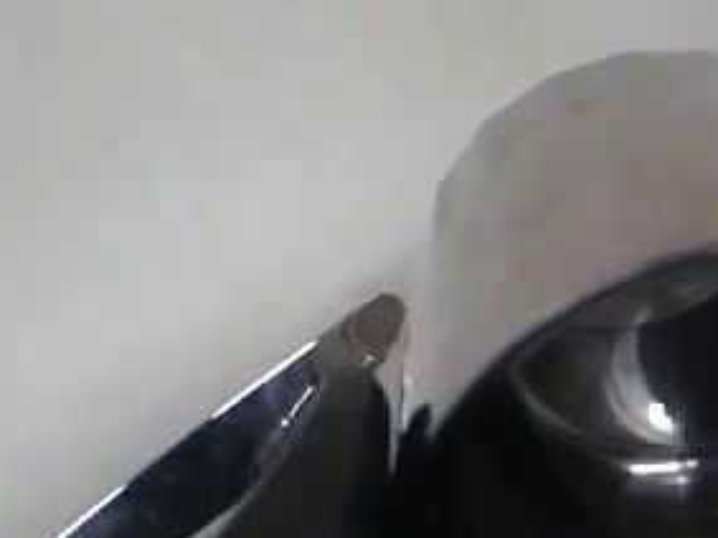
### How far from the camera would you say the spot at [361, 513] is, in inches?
3.8 in from the camera.

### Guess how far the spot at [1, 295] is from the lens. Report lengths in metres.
The camera is 0.257 m from the spot at [1, 295].

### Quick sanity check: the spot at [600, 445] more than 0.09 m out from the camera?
Yes

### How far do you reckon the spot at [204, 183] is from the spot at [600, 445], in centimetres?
About 11.1 cm apart.

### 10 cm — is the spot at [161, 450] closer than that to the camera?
No

